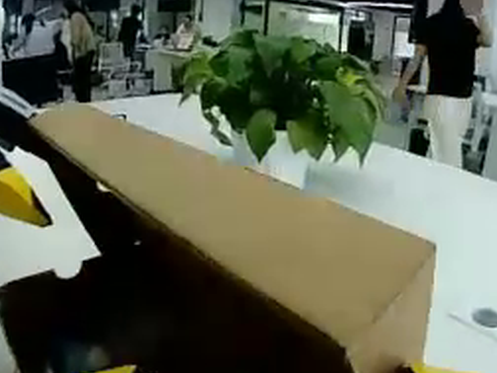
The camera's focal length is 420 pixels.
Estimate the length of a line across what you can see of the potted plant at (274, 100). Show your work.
Real size ≈ 34.2 cm
Edges: (186, 65), (371, 139)
Size in the image = √((371 - 186)² + (139 - 65)²) = 199 px
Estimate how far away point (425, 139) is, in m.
3.432
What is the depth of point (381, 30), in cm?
567.1
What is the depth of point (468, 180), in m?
0.933
